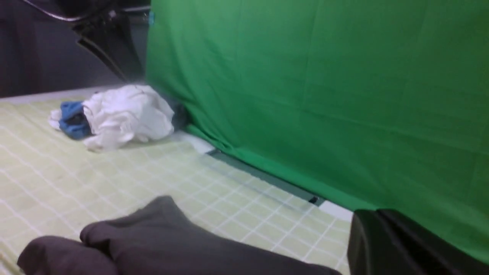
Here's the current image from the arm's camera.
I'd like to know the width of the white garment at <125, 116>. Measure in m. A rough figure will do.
0.19 m

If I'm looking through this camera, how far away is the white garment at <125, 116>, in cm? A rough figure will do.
77 cm

